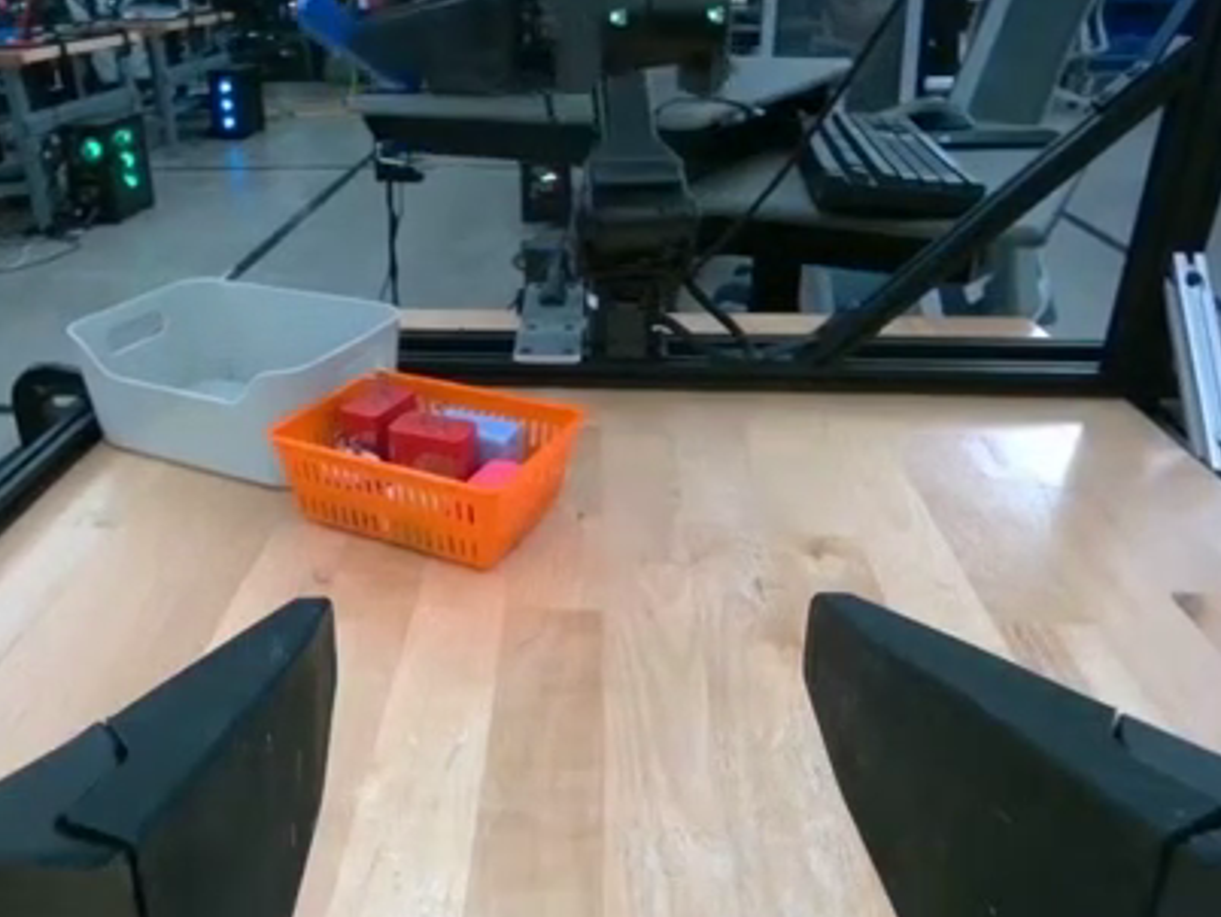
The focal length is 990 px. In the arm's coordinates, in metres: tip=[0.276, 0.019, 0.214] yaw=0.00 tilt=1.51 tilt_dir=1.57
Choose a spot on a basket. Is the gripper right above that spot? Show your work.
Basket: at (384, 502)
Going straight down, the gripper lands: below the image
Offset right in the image ≈ -0.065 m
Offset up in the image ≈ 0.382 m
Image right, in the arm's axes = (cos(yaw), sin(yaw)) = (cos(0.00), sin(0.00)) = (1.000, 0.000)
Image up, in the arm's axes = (-sin(yaw), cos(yaw)) = (0.000, 1.000)
Move = offset right · image right + offset up · image up = -0.065 · (1.000, 0.000) + 0.382 · (0.000, 1.000) = (-0.065, 0.382) m
Target = tip + move = (0.276, 0.019) + (-0.065, 0.382) = (0.211, 0.401) m
Distance to move = √((-0.065)² + 0.382²) = 0.387 m
Lined up (within 0.02 m)? 0.387 ≥ 0.02, so no
